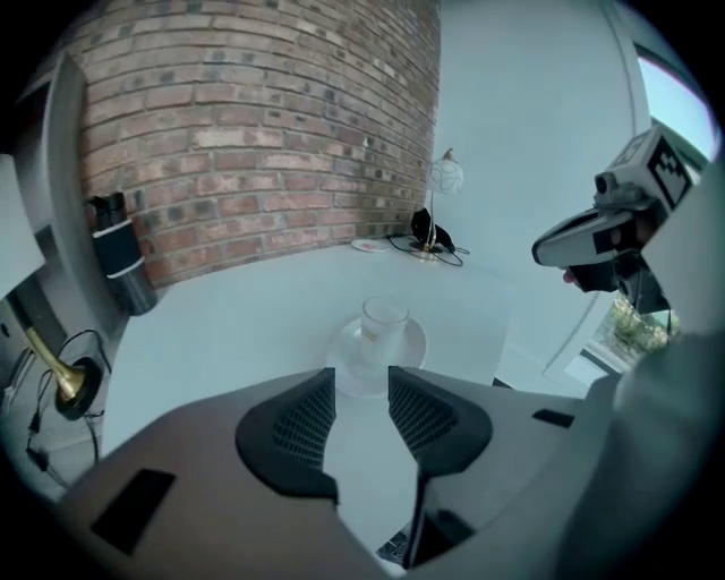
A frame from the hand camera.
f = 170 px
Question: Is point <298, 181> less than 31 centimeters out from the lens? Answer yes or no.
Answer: No

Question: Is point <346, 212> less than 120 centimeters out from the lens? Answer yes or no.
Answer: Yes

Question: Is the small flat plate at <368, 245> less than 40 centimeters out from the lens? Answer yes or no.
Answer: No

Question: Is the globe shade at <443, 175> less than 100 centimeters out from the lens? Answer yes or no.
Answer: Yes

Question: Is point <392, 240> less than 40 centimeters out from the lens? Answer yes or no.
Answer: No

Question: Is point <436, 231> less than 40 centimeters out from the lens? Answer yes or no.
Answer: No

